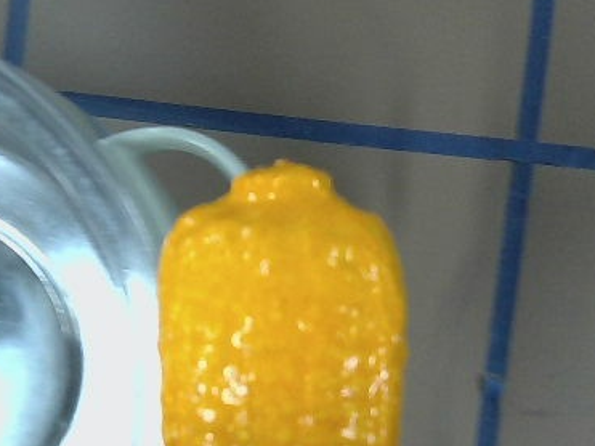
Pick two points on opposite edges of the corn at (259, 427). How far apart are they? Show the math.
Real size ≈ 4.2 cm
Edges: (164, 427), (398, 427)
Size in pixels = 398 - 164 = 234 px
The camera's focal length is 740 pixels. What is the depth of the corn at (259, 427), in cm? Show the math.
Depth = focal length · real size / size in pixels = 740 · 4.2 / 234 = 13.3 cm
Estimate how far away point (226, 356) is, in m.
0.129
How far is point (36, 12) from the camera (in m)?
0.349
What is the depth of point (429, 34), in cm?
33.8
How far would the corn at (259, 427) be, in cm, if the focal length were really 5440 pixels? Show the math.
Depth = focal length · real size / size in pixels = 5440 · 4.2 / 234 = 97.6 cm
